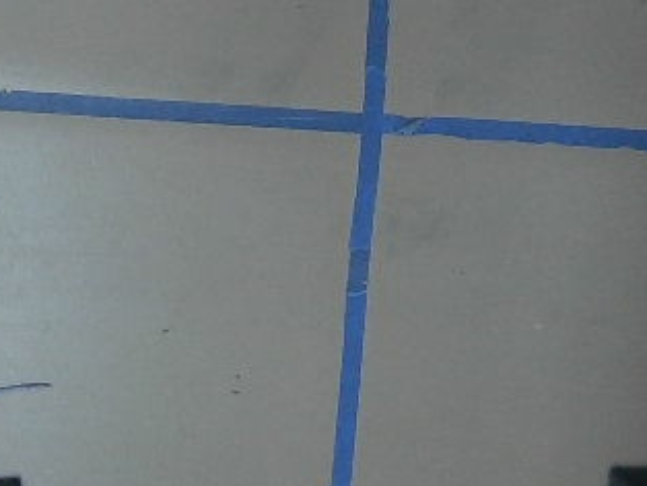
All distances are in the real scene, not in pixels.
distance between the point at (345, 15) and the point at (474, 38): 2.5 inches
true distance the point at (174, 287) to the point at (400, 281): 4.4 inches
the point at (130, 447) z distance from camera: 19.5 inches
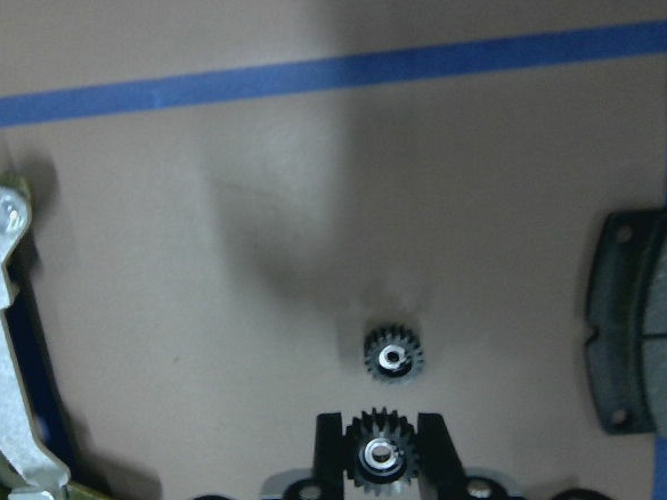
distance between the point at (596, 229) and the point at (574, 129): 1.4 inches
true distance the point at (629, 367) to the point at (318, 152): 5.3 inches
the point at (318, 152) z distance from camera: 7.0 inches
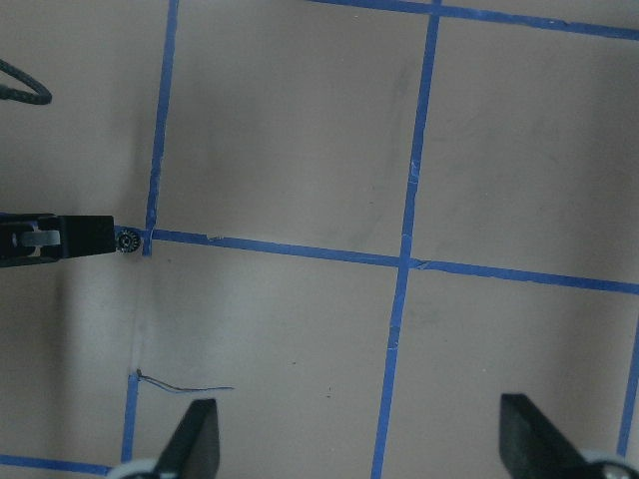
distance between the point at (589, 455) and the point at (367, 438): 8.8 inches
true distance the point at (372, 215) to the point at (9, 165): 13.9 inches
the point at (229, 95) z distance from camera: 17.4 inches
